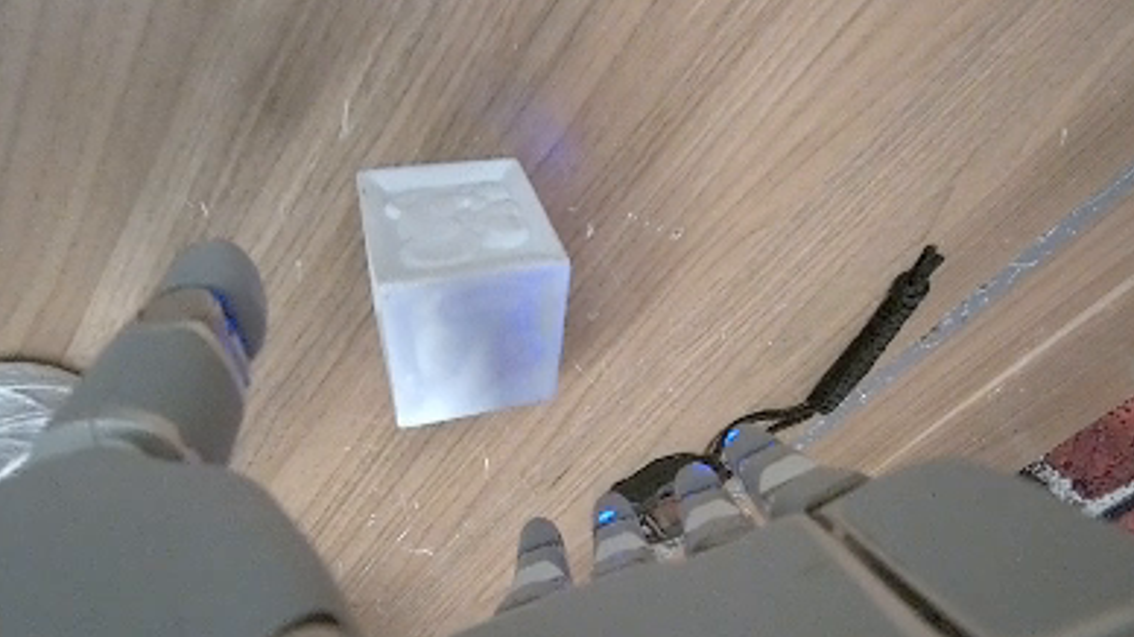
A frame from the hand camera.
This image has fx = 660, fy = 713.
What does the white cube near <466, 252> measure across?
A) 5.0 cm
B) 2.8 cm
A

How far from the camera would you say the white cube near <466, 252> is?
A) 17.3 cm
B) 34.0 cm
A

